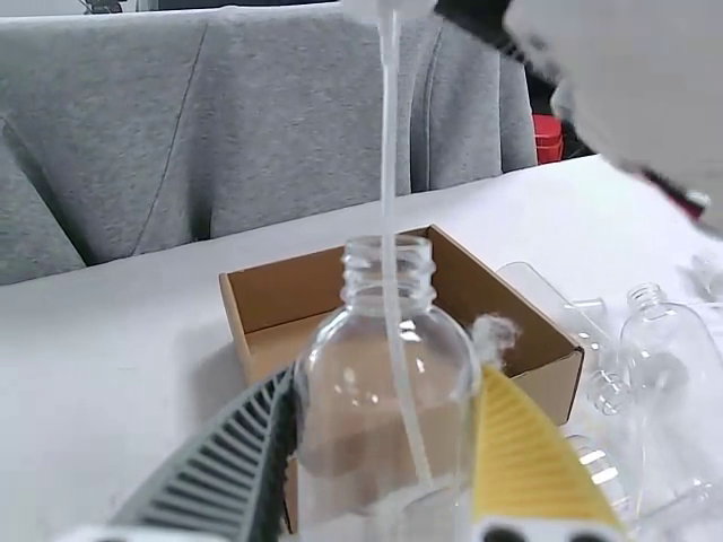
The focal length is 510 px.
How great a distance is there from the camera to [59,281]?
1.441 feet

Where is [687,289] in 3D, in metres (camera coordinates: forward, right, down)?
(0.358, 0.226, 0.011)

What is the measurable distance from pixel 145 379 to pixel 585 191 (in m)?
0.424

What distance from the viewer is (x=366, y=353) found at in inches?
3.88

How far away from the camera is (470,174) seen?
0.534m

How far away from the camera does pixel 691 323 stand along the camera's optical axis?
1.019 ft

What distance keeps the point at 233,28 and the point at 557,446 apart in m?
0.397

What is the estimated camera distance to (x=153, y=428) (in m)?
0.287

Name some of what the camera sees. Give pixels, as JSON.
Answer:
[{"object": "upright bottle", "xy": [381, 339]}]

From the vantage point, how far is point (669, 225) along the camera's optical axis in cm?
43.5

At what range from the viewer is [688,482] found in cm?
22.9

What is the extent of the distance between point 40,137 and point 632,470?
46.5cm

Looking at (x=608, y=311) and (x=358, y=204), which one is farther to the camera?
(x=358, y=204)

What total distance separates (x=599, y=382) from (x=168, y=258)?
35.4 centimetres

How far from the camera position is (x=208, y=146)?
0.443 metres

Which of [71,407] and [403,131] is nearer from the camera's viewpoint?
[71,407]

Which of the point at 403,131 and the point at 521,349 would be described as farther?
the point at 403,131

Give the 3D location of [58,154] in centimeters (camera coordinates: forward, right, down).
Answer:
(41.7, -24.9, -9.7)
